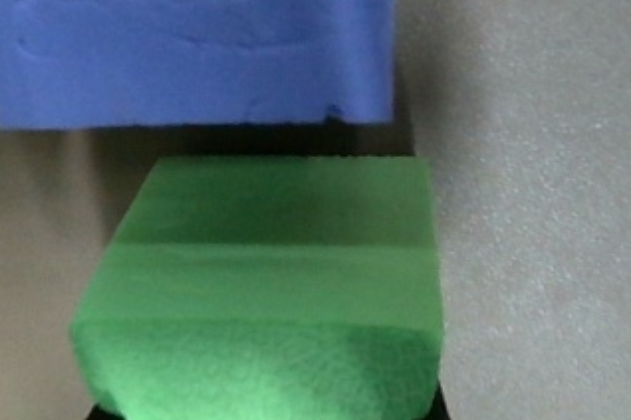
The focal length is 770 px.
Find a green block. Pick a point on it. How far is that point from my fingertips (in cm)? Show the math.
Where the fingertips would meet: at (277, 383), depth ≈ 16.4 cm
Green block: at (258, 319), depth ≈ 11.8 cm
Forward = object depth - fingertip depth = 11.8 - 16.4 = -4.6 cm
Right of the fingertips ≈ 0.0 cm
Down from the fingertips ≈ -2.6 cm
Total distance = √(forward² + right² + down²) = √((-4.6)² + 0.0² + (-2.6)²) = 5.3 cm
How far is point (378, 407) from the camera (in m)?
0.12
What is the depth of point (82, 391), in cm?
20.2
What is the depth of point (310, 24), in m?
0.11
